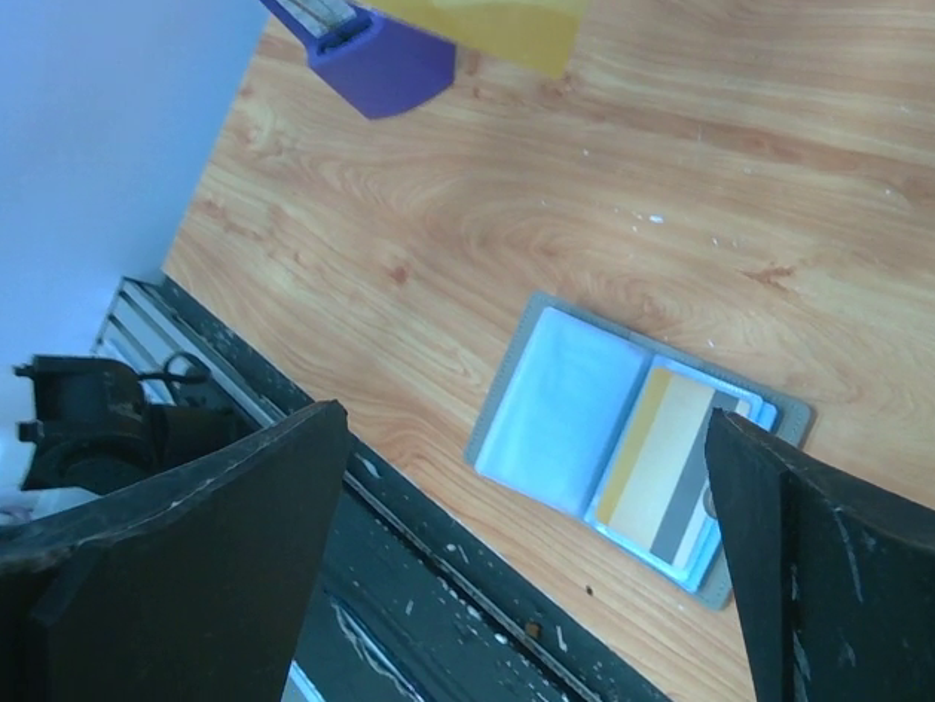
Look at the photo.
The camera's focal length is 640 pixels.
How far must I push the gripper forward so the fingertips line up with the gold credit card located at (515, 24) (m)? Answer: About 0.079 metres along the axis.
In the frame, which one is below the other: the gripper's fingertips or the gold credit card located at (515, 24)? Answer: The gripper's fingertips appear below the gold credit card located at (515, 24) in the frame.
